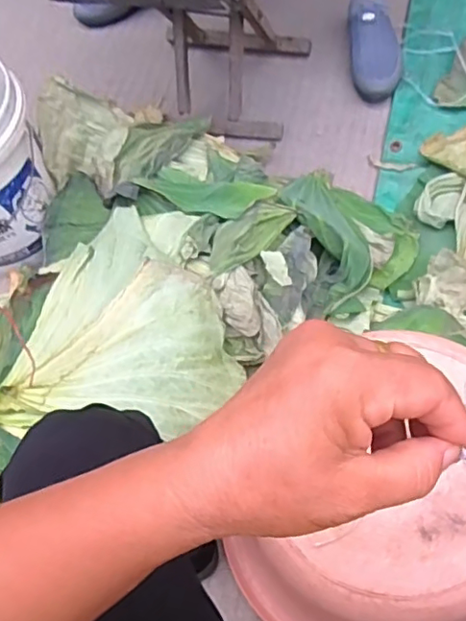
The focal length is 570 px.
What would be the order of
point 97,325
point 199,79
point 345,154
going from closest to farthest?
point 97,325 → point 345,154 → point 199,79

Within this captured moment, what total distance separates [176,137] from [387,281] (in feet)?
1.48

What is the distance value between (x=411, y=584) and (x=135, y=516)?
1.566 feet

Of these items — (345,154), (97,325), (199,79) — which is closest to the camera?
(97,325)

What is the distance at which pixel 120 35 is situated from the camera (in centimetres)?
143.0

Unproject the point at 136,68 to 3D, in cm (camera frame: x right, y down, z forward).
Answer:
(-18.8, -48.3, 136.4)

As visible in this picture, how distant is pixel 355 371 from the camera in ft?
0.61

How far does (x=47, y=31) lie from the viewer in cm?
148.3

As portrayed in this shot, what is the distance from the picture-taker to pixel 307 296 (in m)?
0.92

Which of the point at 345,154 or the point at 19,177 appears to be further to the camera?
the point at 345,154

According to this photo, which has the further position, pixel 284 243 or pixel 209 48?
pixel 209 48

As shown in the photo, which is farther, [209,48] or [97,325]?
[209,48]

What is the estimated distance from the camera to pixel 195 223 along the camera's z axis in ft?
3.11

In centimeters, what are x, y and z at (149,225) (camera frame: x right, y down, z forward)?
(-12.3, -12.0, 96.1)

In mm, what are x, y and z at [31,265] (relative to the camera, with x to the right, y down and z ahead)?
(-346, -63, 1091)

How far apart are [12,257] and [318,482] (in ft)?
3.25

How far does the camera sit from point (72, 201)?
107.5 centimetres

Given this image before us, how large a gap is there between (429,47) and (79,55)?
0.74 m

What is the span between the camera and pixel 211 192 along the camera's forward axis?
99.3cm

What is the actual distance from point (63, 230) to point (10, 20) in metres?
0.71

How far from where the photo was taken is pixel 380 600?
0.55 meters

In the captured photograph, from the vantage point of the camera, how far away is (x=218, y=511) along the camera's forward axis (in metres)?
0.20

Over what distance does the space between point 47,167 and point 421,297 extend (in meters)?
0.65
